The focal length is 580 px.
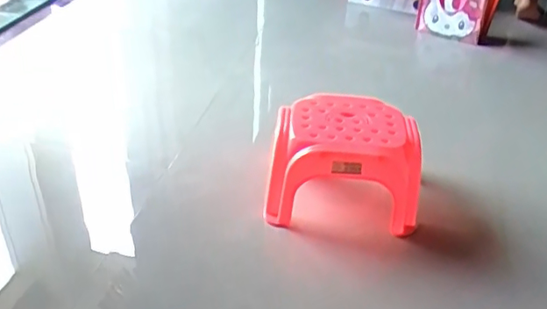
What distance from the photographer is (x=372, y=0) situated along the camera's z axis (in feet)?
7.39

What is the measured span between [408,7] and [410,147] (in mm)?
1253

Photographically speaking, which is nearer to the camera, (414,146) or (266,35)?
(414,146)

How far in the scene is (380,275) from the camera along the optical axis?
121.9cm

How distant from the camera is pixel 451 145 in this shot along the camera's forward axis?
69.58 inches

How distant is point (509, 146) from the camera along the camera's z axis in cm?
175.3

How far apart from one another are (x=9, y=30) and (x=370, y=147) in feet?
4.54

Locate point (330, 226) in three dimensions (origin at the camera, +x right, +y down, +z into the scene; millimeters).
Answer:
(119, 148, 1197)

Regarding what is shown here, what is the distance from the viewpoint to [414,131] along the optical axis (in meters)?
1.18

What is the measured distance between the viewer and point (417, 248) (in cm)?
115.7

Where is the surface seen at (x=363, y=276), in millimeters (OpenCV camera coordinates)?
(197, 268, 1264)

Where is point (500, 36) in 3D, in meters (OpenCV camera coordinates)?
(0.840, -0.436, 2.131)

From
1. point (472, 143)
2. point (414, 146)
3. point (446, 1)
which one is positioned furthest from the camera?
point (446, 1)

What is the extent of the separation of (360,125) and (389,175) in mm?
125

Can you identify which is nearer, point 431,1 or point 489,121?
point 489,121

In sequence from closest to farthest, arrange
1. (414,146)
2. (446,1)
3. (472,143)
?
(414,146) → (472,143) → (446,1)

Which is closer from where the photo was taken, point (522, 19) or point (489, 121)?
point (489, 121)

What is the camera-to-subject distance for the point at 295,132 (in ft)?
3.72

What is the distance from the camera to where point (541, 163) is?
68.00 inches

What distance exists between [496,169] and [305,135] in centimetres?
85.6

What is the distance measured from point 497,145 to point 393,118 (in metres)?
0.71

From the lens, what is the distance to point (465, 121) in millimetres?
1799

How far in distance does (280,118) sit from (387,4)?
119.5 centimetres
